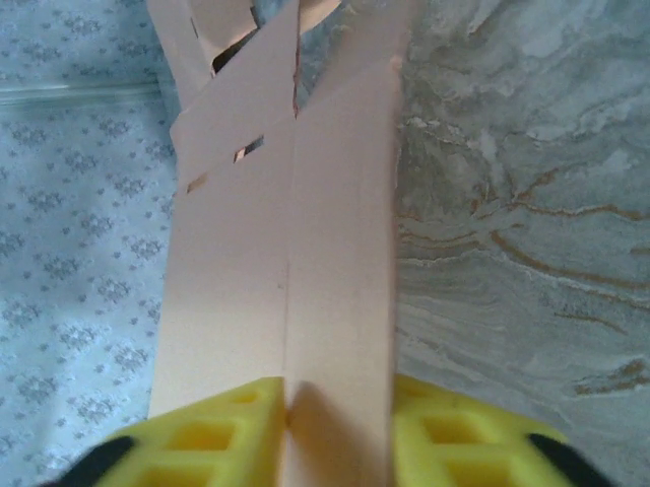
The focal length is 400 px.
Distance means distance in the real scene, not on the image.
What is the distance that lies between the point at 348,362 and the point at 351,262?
2.3cm

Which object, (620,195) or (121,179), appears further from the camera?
(121,179)

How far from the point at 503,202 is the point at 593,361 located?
5.0cm

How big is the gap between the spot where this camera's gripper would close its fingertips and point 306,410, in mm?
8

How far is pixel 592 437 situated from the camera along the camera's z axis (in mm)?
111

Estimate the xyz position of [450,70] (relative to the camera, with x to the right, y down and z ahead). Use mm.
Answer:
(39, -54, 123)

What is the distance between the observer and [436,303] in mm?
159

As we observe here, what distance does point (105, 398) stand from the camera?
2.025 ft

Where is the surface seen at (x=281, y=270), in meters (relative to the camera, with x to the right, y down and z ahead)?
(-0.013, 0.008, 0.119)

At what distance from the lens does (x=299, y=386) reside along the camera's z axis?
0.327ft

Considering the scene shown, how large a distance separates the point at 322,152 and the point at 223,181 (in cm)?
6.6

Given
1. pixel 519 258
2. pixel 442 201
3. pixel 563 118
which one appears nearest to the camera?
pixel 563 118

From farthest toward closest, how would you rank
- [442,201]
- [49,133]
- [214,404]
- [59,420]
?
[49,133]
[59,420]
[442,201]
[214,404]

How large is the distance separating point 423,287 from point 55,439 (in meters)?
0.667

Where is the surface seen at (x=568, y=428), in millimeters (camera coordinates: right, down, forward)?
(72, 55, 117)

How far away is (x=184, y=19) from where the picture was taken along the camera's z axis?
33.8 centimetres

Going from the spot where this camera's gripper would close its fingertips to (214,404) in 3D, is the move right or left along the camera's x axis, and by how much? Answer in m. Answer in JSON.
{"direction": "left", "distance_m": 0.022}

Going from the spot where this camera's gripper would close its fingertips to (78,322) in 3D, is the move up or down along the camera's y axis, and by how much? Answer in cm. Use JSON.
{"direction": "down", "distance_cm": 9.0}

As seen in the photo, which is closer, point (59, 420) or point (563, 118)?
point (563, 118)

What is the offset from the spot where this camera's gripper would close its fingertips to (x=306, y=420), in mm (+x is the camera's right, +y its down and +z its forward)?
(-6, 7, 1)

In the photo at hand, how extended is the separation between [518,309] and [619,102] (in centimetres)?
6.4

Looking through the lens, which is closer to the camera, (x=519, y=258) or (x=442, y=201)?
(x=519, y=258)

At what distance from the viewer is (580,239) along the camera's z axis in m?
0.100

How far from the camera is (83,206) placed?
2.197 feet

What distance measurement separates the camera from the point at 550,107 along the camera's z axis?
9.8 cm

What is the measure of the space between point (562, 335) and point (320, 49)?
0.521ft

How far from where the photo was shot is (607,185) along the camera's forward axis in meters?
0.091
